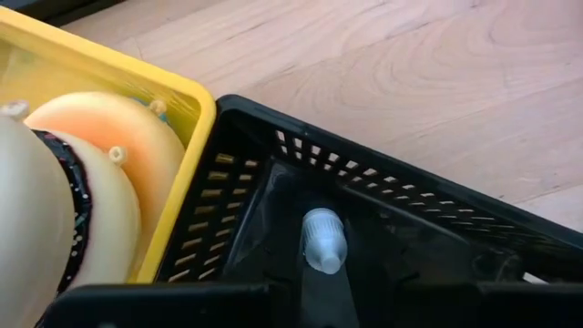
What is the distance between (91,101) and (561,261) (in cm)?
19.2

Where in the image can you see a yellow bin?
[187,105]

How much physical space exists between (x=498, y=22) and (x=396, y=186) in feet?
0.347

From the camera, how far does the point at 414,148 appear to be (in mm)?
147

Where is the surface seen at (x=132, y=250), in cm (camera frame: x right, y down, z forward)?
(-5.6, 2.9, 10.2)

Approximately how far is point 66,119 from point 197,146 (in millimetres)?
65

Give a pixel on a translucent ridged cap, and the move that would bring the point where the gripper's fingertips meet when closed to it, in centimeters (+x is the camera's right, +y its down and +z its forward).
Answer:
[323, 239], offset (-0.1, 0.4, -1.6)

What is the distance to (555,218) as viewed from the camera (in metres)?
0.141

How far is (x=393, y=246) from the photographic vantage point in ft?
0.244

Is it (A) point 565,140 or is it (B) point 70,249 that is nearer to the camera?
(B) point 70,249

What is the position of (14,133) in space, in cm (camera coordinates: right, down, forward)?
(-6.8, -0.8, 7.1)

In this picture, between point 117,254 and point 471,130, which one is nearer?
point 117,254

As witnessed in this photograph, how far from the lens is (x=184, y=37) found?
0.157 meters

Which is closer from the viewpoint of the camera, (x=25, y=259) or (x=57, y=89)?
(x=25, y=259)

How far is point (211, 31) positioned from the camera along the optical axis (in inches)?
6.14

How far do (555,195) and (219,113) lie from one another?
0.160 metres

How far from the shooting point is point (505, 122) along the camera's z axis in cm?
14.3

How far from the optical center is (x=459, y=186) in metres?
0.092

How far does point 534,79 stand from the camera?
14.1cm
